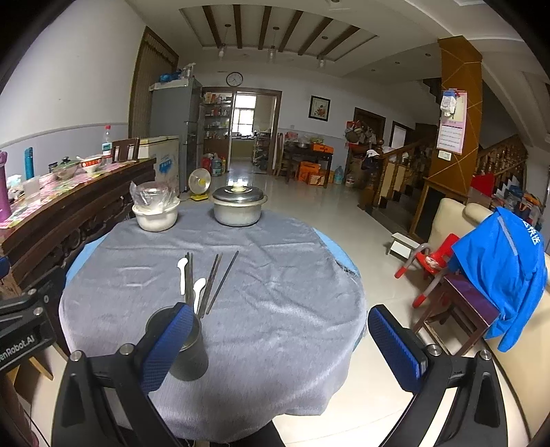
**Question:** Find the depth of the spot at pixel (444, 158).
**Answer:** roughly 1.51 m

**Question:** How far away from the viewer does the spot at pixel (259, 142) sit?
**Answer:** roughly 4.70 m

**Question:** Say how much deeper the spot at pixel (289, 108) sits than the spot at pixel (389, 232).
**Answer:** roughly 1.57 m

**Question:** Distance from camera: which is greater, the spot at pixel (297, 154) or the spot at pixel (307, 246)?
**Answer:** the spot at pixel (297, 154)

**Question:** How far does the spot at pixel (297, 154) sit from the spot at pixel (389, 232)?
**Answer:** roughly 2.70 m

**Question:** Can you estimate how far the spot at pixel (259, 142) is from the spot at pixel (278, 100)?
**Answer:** roughly 1.14 m

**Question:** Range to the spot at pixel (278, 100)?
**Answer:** roughly 3.98 m

